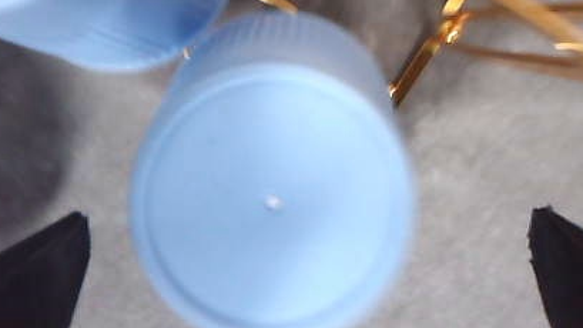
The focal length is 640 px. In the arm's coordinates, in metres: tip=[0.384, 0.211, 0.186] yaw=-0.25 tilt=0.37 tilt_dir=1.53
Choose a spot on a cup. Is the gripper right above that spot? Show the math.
Cup: pixel (274, 193)
Where the gripper would land: (315, 228)
Error right in the picture ≈ -0.008 m
Error up in the picture ≈ 0.007 m
Picture right, in the arm's axes = (cos(yaw), sin(yaw)) = (cos(-0.25), sin(-0.25)) = (0.969, -0.247)
Picture up, in the arm's axes = (-sin(yaw), cos(yaw)) = (0.247, 0.969)
Move = error right * picture right + error up * picture up = -0.008 * (0.969, -0.247) + 0.007 * (0.247, 0.969) = (-0.006, 0.009) m
Goal = tip + move = (0.384, 0.211) + (-0.006, 0.009) = (0.378, 0.220) m
Length of the move = sqrt((-0.006)^2 + 0.009^2) = 0.011 m
Lined up (within 0.02 m)? 0.011 < 0.02, so yes
